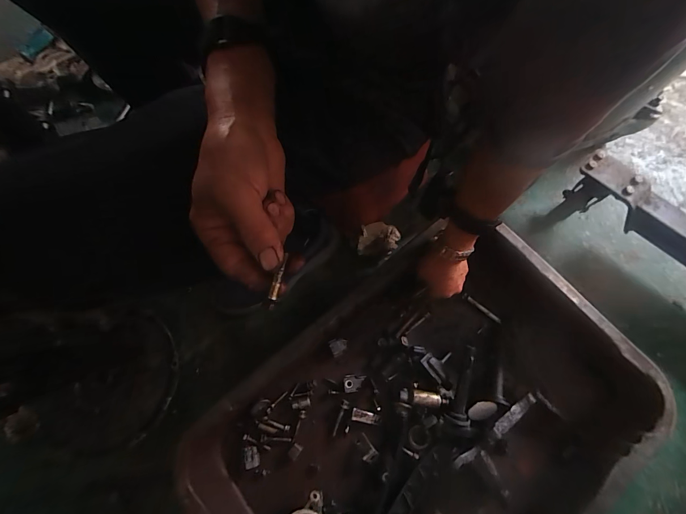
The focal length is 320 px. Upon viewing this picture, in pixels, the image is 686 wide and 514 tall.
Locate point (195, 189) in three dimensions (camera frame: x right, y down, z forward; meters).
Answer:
(-0.104, -0.047, 0.224)

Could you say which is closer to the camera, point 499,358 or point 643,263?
point 499,358

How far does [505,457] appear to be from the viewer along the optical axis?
1.730 ft

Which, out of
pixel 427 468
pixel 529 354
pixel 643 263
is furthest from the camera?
pixel 643 263

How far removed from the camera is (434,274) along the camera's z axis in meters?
0.524

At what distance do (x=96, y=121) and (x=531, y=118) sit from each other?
3.243 feet

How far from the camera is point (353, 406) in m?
0.535

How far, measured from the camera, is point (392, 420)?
531 millimetres

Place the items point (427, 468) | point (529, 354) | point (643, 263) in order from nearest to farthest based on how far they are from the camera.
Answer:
point (427, 468) → point (529, 354) → point (643, 263)

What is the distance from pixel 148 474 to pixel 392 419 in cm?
39.9

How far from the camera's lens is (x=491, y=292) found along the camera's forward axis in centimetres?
58.5

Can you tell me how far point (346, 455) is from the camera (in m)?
0.523

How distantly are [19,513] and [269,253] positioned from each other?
64.1cm

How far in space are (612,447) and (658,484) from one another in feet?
0.501

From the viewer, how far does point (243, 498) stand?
49.7cm

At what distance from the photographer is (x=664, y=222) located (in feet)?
1.769

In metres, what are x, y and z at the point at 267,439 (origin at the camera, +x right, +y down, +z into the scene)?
(-0.124, 0.300, 0.523)

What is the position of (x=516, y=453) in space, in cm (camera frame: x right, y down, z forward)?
(28.6, 32.4, 52.4)

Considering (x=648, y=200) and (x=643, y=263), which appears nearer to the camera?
(x=648, y=200)

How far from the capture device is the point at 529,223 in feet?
2.203

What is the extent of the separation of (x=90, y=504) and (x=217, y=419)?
25.7 cm

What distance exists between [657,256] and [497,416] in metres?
0.470
